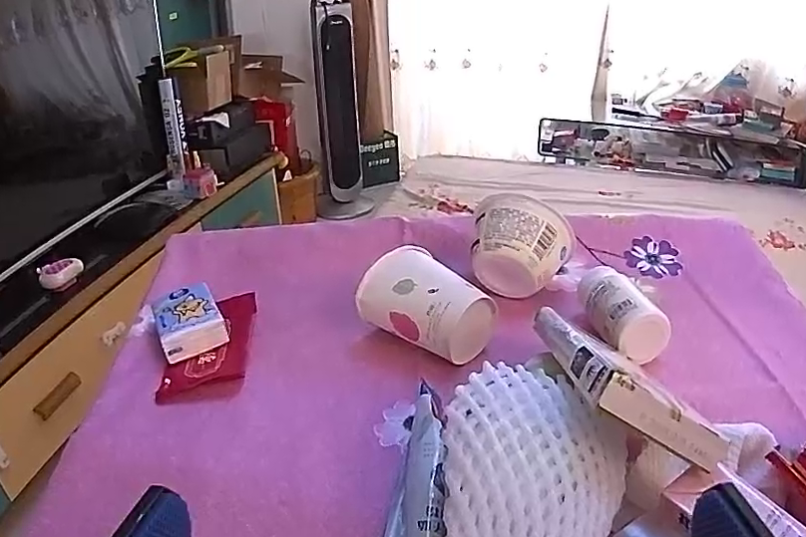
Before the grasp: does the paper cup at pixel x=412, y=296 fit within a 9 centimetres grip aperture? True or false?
True.
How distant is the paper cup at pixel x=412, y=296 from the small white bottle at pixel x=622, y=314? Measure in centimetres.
Roughly 15.5 centimetres.
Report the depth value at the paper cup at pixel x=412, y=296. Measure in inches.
Roughly 17.7 inches.
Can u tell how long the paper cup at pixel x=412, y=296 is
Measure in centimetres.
Roughly 10.5 centimetres.
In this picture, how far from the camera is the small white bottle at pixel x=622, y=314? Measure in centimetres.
Roughly 43.5 centimetres.
